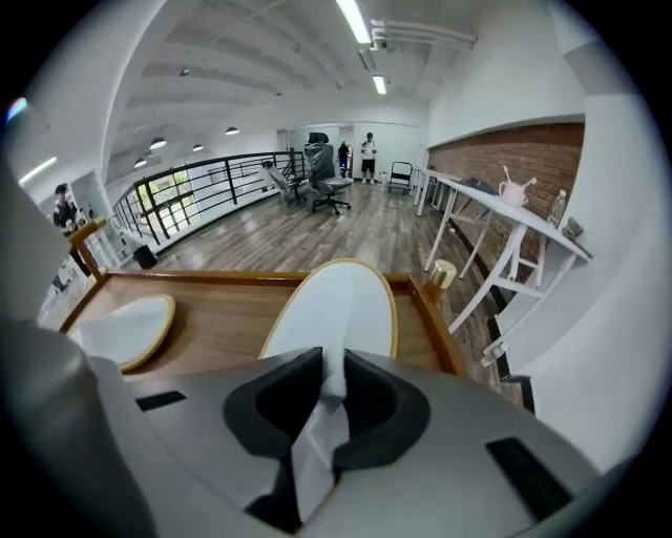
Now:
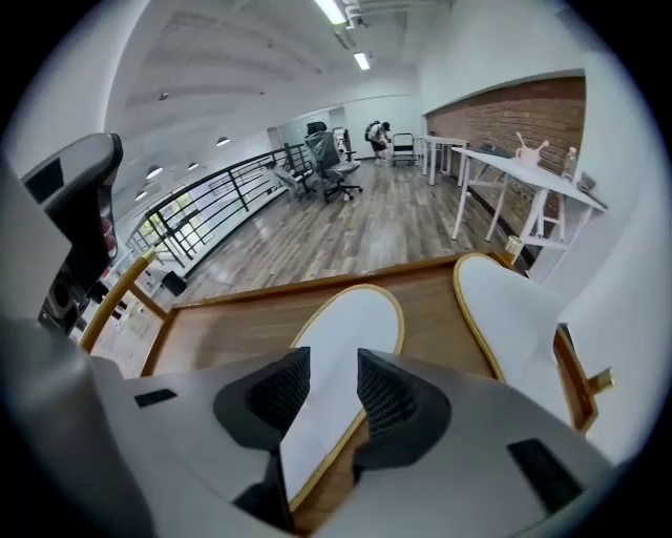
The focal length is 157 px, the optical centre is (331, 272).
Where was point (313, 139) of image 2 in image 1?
[313, 148]
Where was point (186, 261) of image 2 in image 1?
[162, 238]
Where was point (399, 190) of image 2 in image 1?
[385, 215]
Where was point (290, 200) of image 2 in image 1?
[280, 202]
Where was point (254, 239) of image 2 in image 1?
[233, 232]
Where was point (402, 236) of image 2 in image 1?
[375, 259]
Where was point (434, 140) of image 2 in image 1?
[430, 173]
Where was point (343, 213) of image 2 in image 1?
[325, 226]
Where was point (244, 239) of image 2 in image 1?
[225, 229]
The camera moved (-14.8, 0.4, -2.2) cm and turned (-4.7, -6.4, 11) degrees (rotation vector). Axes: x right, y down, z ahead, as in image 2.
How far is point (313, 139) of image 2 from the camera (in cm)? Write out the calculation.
Match in image 1: (313, 148)
Lens distortion: too large to triangulate
Estimated depth ≈ 191.9 cm
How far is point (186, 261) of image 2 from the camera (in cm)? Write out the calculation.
Match in image 1: (162, 238)
Lens distortion: too large to triangulate
Estimated depth ≈ 182.6 cm
